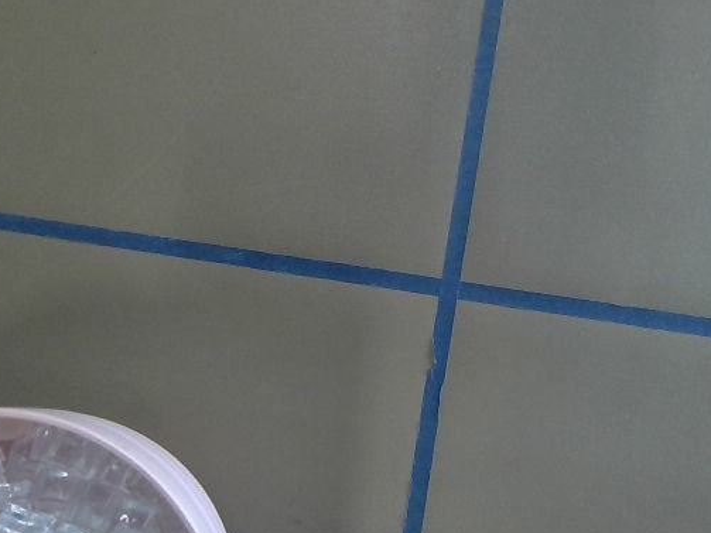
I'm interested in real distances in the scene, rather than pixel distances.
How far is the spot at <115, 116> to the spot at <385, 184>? 6.3 in
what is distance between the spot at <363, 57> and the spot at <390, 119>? 1.5 in
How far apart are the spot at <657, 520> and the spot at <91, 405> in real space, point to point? 12.5 in
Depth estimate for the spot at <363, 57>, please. 14.3 in
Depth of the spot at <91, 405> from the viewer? 14.8 in
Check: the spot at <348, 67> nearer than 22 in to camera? yep
